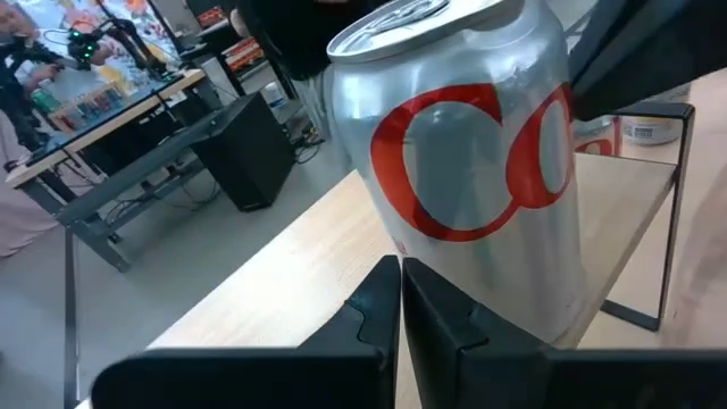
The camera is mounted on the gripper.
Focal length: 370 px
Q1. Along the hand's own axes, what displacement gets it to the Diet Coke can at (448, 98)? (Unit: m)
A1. right: 0.010 / up: 0.050 / back: 0.003

